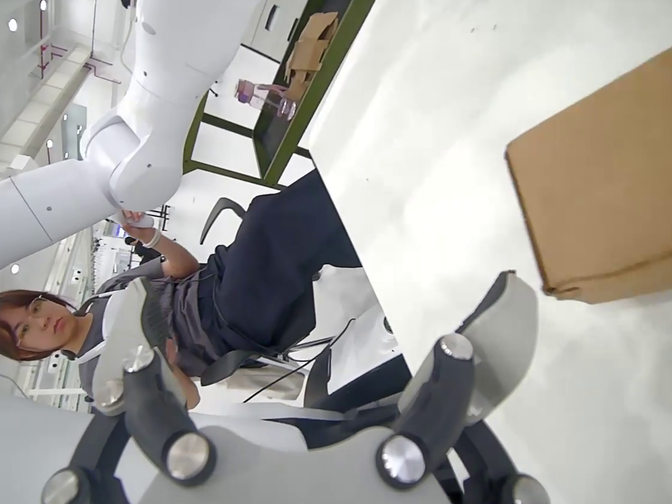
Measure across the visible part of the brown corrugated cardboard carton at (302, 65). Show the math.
True span: about 26.0 cm
Edge pixels: (288, 97), (327, 13)
Span in the image = sqrt((327 - 288)^2 + (97 - 13)^2) = 93 px
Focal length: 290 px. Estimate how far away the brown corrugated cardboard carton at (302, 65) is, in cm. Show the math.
Distance from the camera = focal length * true span / span in the image = 290 * 26.0 / 93 = 81.1 cm
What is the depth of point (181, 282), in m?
0.900
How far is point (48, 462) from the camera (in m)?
0.226
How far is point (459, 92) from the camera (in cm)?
25.8
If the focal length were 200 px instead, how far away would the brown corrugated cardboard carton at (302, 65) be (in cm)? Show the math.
Distance from the camera = focal length * true span / span in the image = 200 * 26.0 / 93 = 55.9 cm
